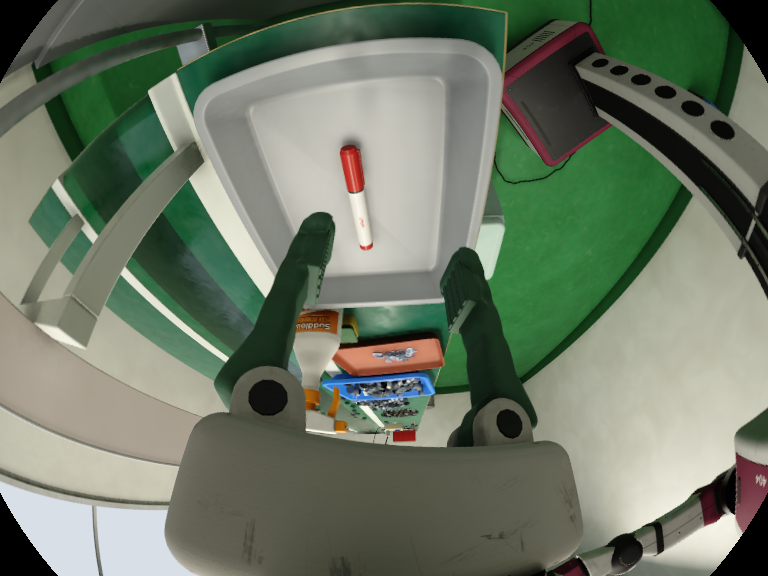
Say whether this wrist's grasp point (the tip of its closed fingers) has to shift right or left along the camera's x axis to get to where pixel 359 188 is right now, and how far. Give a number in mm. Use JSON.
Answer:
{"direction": "left", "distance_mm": 29}

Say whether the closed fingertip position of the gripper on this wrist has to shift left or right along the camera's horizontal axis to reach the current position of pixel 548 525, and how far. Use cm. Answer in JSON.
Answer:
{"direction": "right", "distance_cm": 2.9}

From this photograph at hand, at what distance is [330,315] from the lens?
1.353 ft

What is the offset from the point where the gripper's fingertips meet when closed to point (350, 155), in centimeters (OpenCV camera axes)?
(-3.5, -10.6, 8.6)

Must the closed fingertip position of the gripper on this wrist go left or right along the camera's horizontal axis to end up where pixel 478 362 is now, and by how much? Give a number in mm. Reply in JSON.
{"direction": "right", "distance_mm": 31}

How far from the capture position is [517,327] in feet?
7.280

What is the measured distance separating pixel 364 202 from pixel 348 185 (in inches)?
1.13

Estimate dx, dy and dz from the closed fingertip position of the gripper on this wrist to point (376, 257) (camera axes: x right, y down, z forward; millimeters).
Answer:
(-14, -25, 227)

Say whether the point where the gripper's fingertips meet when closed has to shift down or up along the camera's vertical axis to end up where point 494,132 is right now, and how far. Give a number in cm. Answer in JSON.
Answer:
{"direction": "up", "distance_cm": 11.2}

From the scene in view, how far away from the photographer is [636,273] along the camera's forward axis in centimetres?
139.5

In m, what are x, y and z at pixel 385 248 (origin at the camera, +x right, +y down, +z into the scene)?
(0.002, -0.053, 0.347)

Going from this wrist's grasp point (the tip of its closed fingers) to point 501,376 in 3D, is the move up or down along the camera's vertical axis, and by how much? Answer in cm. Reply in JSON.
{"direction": "down", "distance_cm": 4.6}

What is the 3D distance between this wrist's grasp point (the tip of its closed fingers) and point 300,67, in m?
0.157

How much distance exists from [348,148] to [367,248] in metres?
0.132

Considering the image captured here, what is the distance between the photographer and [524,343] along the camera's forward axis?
254.9 centimetres

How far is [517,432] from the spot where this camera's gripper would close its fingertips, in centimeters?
10.1

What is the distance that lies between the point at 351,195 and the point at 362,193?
12mm

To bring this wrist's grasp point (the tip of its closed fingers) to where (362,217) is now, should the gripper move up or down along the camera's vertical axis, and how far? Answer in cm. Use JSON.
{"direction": "up", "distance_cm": 6.1}

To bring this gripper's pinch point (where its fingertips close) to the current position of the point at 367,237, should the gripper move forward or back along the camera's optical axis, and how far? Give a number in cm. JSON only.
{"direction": "forward", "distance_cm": 17.5}

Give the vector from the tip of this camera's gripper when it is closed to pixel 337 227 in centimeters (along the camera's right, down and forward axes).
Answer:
(-6.1, -5.8, 18.1)
